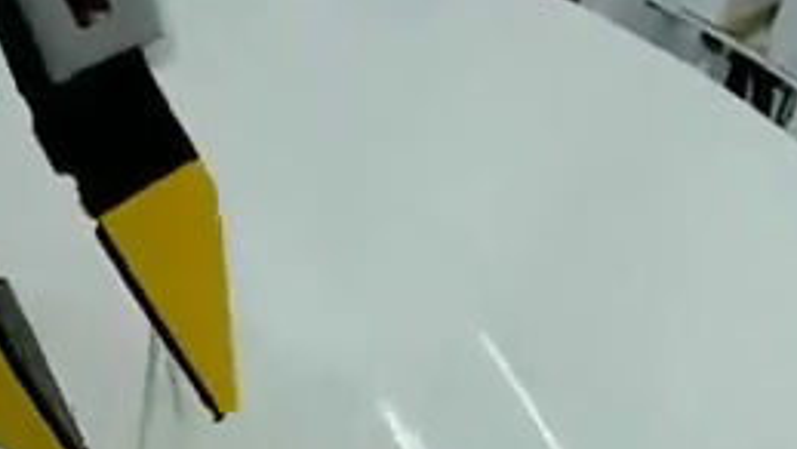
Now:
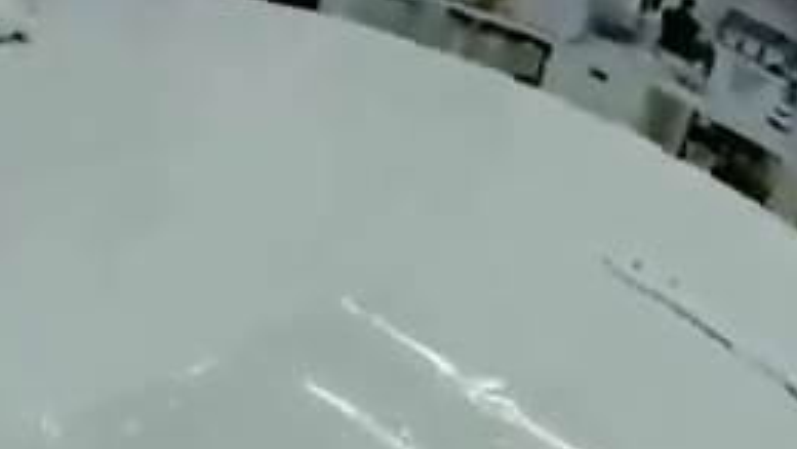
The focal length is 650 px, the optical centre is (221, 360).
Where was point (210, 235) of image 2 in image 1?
[531, 218]
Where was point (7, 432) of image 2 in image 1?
[359, 366]
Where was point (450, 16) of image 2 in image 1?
[703, 40]
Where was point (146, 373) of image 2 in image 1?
[486, 339]
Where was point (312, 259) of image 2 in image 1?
[620, 265]
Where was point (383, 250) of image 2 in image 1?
[677, 272]
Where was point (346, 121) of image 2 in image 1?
[634, 132]
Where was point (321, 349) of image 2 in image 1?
[632, 354]
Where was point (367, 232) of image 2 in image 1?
[663, 250]
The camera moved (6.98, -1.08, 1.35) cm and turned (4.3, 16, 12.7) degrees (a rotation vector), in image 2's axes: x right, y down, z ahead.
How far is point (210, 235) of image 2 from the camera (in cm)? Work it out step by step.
Same point in image 1: (531, 218)
Lens distortion: too large to triangulate
Depth by eye ≈ 39.0 cm
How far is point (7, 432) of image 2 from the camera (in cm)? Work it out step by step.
Same point in image 1: (359, 366)
Lens distortion: too large to triangulate
Depth by eye ≈ 24.9 cm
